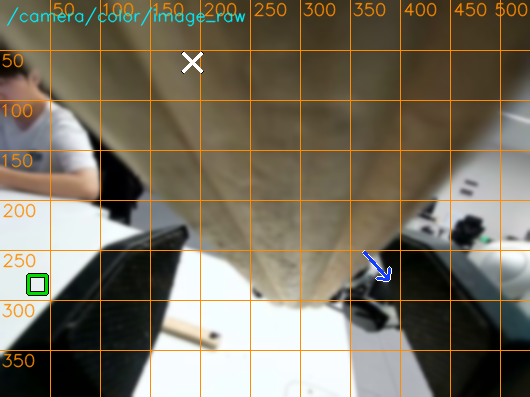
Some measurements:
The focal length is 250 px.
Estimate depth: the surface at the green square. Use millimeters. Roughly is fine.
427 mm
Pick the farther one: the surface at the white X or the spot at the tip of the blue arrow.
The spot at the tip of the blue arrow
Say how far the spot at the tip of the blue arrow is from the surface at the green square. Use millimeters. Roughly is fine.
567 mm
